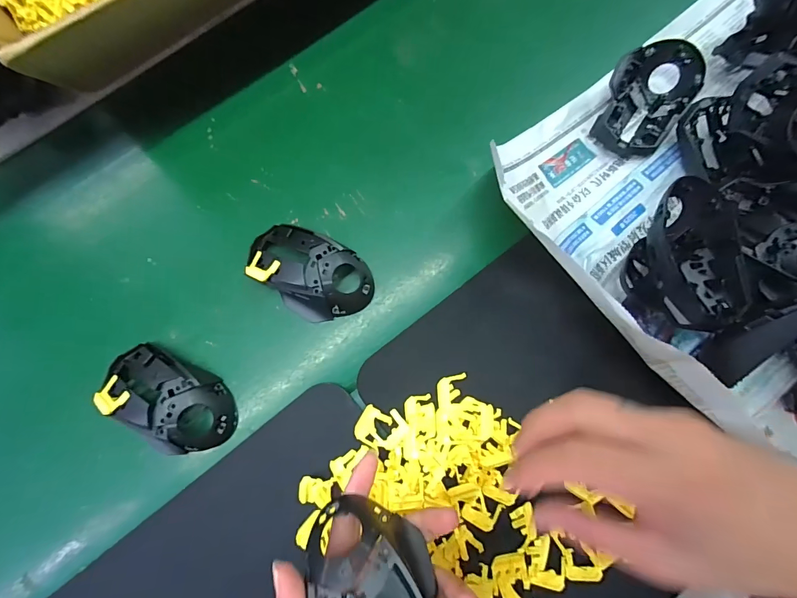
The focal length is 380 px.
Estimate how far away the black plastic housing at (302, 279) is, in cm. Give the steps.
Opposite edges: (256, 236), (364, 308)
Real size ≈ 11.6 cm
Apparent size = √((364 − 256)² + (308 − 236)²) = 130 px
Distance from the camera = focal length × real size / apparent size = 380 × 11.6 / 130 = 33.9 cm
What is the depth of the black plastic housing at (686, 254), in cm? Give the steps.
Opposite edges: (715, 186), (644, 305)
Real size ≈ 11.2 cm
Apparent size = √((715 − 644)² + (305 − 186)²) = 139 px
Distance from the camera = focal length × real size / apparent size = 380 × 11.2 / 139 = 30.6 cm
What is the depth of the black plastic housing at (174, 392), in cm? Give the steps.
Opposite edges: (110, 366), (230, 437)
Real size ≈ 11.9 cm
Apparent size = √((230 − 110)² + (437 − 366)²) = 139 px
Distance from the camera = focal length × real size / apparent size = 380 × 11.9 / 139 = 32.5 cm
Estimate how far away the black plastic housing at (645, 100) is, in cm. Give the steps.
Opposite edges: (686, 40), (606, 149)
Real size ≈ 13.0 cm
Apparent size = √((686 − 606)² + (149 − 40)²) = 135 px
Distance from the camera = focal length × real size / apparent size = 380 × 13.0 / 135 = 36.6 cm
